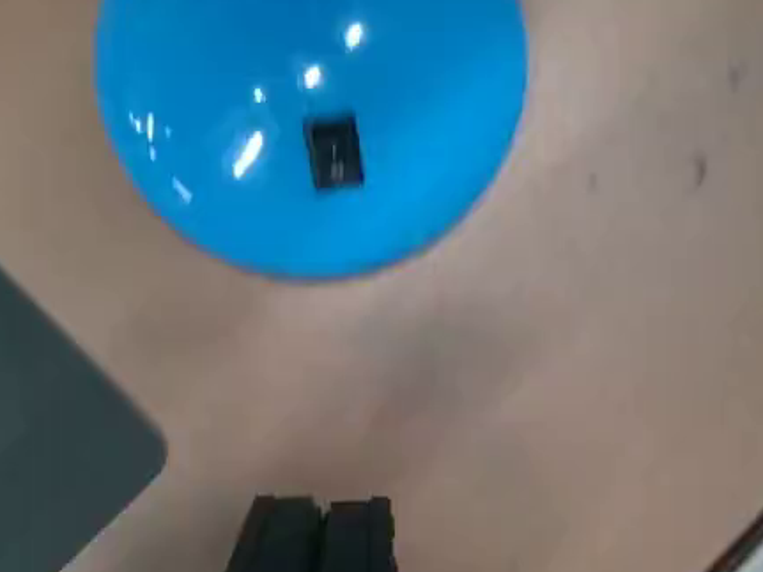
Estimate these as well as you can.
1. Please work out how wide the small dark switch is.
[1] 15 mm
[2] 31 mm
1
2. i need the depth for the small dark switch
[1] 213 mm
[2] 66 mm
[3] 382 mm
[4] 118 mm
1
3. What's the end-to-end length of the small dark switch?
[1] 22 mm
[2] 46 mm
1
